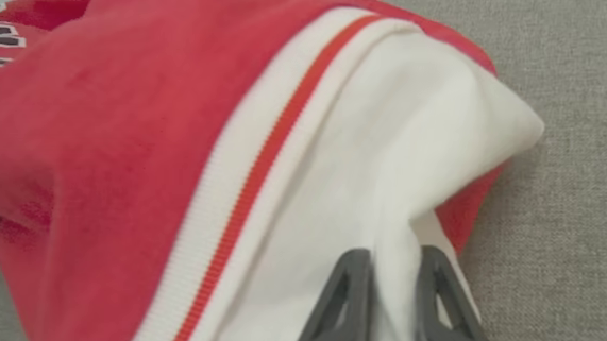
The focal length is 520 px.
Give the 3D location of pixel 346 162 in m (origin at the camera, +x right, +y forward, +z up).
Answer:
(0.010, 0.115, 0.002)

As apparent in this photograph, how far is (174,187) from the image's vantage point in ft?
0.389

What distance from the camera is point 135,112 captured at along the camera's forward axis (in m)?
0.129

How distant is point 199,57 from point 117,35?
2.6cm

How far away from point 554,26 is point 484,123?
11.4 centimetres

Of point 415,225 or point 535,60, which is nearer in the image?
point 415,225

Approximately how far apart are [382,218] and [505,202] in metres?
0.057

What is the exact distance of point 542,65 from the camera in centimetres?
18.2

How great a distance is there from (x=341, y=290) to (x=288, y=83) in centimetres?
5.1

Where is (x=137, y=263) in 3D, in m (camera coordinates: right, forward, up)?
(-0.034, 0.116, -0.020)

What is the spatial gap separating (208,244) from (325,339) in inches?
1.63

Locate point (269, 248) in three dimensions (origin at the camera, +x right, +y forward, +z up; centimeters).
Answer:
(-0.7, 11.1, -1.6)

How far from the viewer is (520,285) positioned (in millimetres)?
124

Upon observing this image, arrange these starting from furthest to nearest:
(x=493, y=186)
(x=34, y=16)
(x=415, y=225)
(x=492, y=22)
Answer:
(x=34, y=16) > (x=492, y=22) > (x=493, y=186) > (x=415, y=225)

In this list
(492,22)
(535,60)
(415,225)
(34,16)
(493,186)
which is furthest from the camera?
(34,16)

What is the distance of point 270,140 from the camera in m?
0.116

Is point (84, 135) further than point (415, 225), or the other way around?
point (84, 135)

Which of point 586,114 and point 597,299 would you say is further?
point 586,114

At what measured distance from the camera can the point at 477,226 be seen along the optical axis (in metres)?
0.142

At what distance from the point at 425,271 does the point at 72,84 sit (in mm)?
96

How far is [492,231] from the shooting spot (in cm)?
13.9

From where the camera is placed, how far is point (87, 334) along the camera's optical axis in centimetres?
11.4

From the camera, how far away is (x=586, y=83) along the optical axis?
0.548 feet
